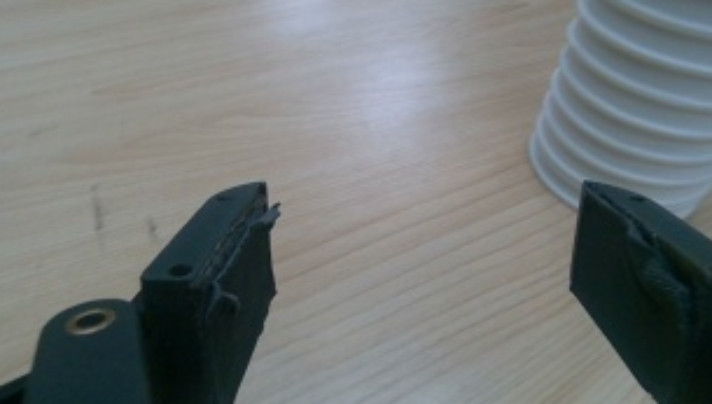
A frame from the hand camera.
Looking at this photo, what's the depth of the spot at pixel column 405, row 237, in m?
Its depth is about 0.230 m.

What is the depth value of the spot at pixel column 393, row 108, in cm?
Somewhere near 29.7 cm.

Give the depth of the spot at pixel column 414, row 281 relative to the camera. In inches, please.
Estimated at 8.4 in.

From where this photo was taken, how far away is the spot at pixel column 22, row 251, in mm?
Approximately 216 mm.

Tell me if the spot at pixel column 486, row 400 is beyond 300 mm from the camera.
no

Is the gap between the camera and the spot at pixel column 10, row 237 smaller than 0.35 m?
yes

